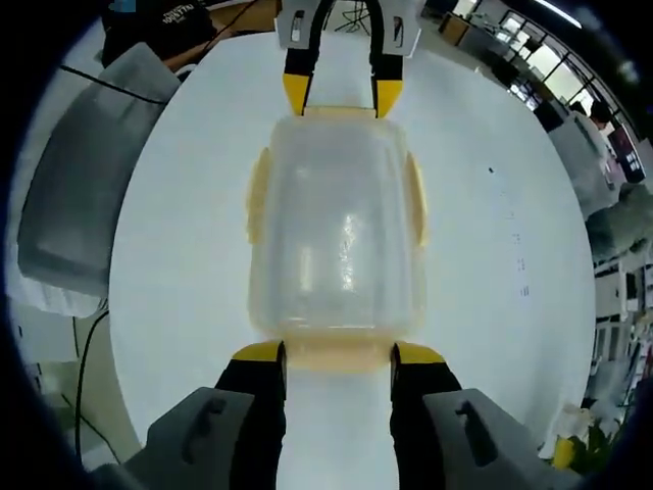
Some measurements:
**What's the distance to pixel (301, 401) from the camera position, in mm? Just the number.**
173

**Distance from pixel (501, 212) to pixel (159, 313), in mm? Just the number.**
485

**Which is the closer of the two, pixel (431, 274) or pixel (501, 212)?**
pixel (431, 274)

**Distance from camera to pixel (311, 428): does it exceed 330 mm? Yes or no?**
No.

**How far are pixel (442, 279) and pixel (301, 401) from each other, in mm? Just the number.**
200

**Next: pixel (288, 386) or pixel (442, 279), which is closer to the camera?**
pixel (288, 386)

**If you stretched a string from pixel (288, 386) straight to pixel (311, 428), how long would it be, in mm? Just the number.**
57

